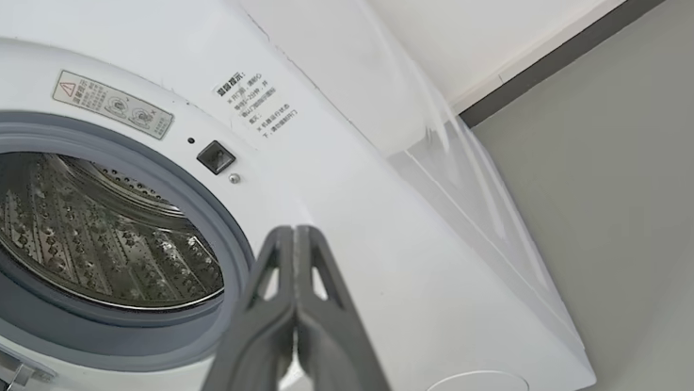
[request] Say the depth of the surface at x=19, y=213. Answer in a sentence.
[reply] It's about 56.6 centimeters away.
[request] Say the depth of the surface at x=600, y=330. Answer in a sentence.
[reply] It's about 57.5 centimeters away.
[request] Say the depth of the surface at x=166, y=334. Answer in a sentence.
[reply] It's about 53.6 centimeters away.
